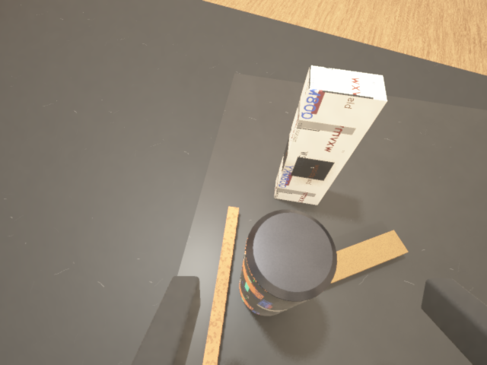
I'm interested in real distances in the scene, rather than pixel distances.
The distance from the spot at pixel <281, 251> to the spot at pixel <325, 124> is 106 mm.
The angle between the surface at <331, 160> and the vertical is 0°.
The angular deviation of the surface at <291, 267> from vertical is 90°.
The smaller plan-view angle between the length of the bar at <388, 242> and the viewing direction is 66°.
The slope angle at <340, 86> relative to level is 0°.
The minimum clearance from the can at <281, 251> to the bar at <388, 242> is 26 mm.
